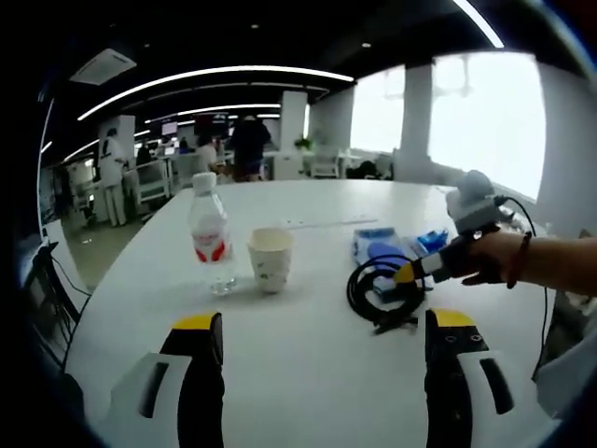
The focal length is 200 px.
Is it the point at (239, 220) or the paper cup at pixel (270, 261) that's closer to the camera? paper cup at pixel (270, 261)
Is it the point at (444, 127) or the point at (271, 206) that's closer to the camera? point at (271, 206)
Is it the point at (276, 273) or the point at (214, 145) that's closer to the camera? point at (276, 273)
Is it the point at (153, 204) or the point at (453, 116) that's closer to the camera? point at (453, 116)
For the log: distance between the paper cup at pixel (270, 261) and the point at (444, 127)? Report lengths in m. Leave out the unit. 2.88
Give me the direct distance from the point at (153, 204) to the point at (276, 273). Report lengths in m. Leave out the unit. 3.25
